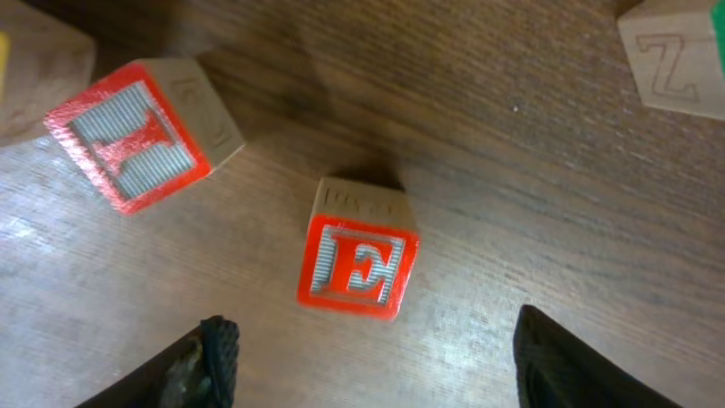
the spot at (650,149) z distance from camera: 12.2 cm
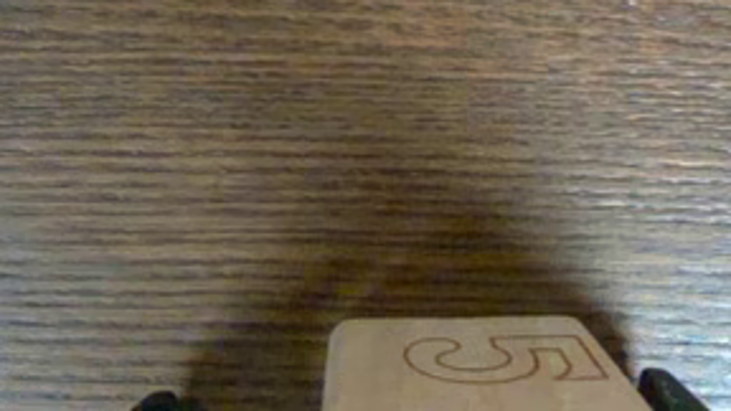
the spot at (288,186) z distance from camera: 9.8 cm
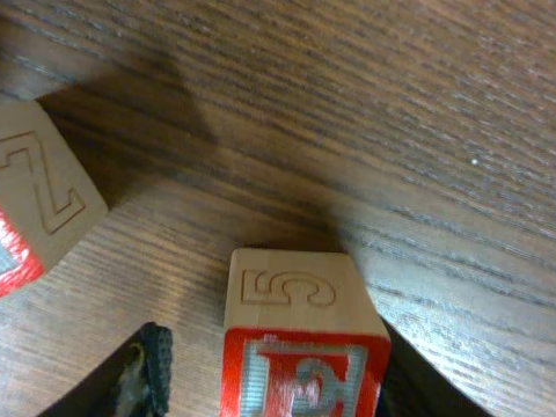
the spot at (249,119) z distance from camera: 8.3 cm
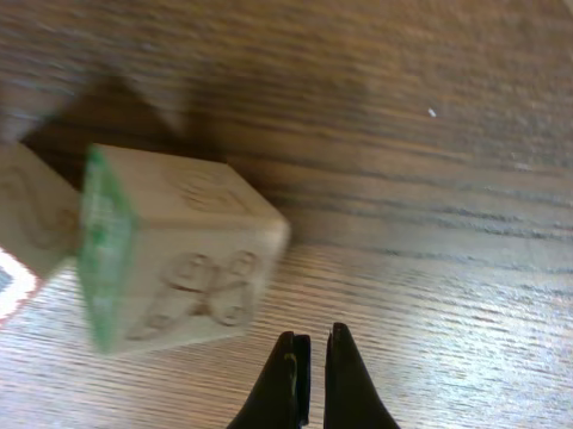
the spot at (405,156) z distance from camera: 9.5 cm
